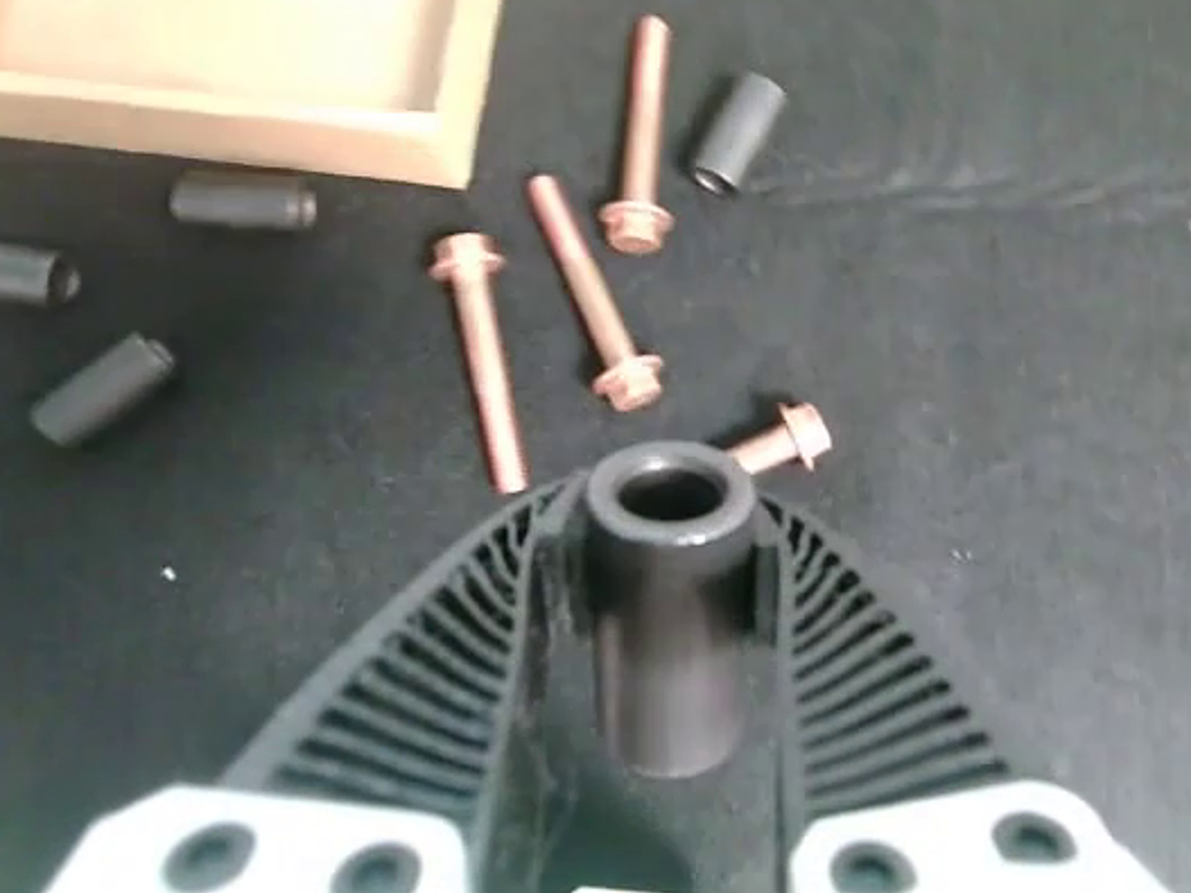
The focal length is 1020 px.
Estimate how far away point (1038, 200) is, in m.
0.331
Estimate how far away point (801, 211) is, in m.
0.325
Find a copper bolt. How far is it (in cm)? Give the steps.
Position in the image: (466, 258)
Edges: (462, 233), (491, 478)
Size in pixels = sqrt((491 - 462)^2 + (478 - 233)^2) = 247 px
Real size: about 7.1 cm
Depth = focal length * real size / size in pixels = 1020 * 7.1 / 247 = 29.3 cm
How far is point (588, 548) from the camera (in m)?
0.122
